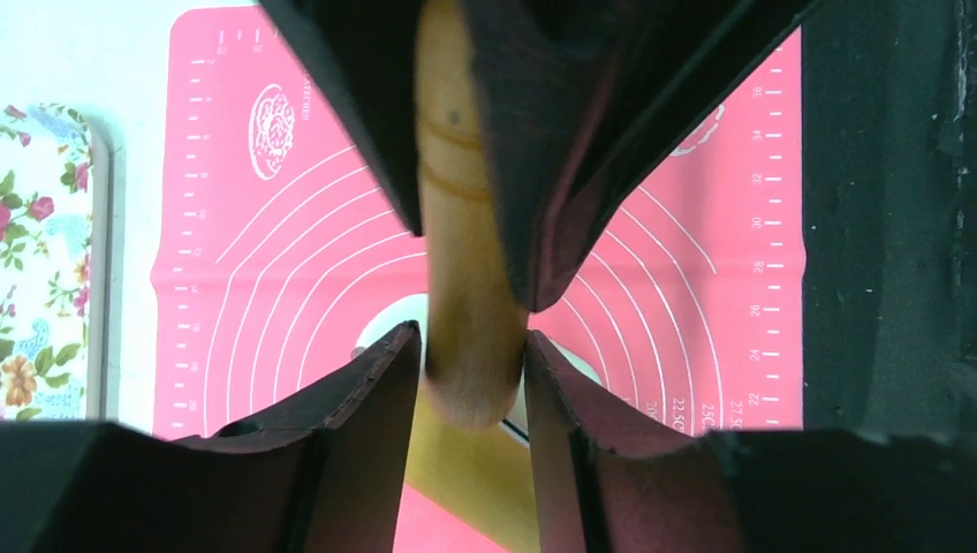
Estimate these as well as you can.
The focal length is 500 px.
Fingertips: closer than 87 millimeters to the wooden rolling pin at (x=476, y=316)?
Yes
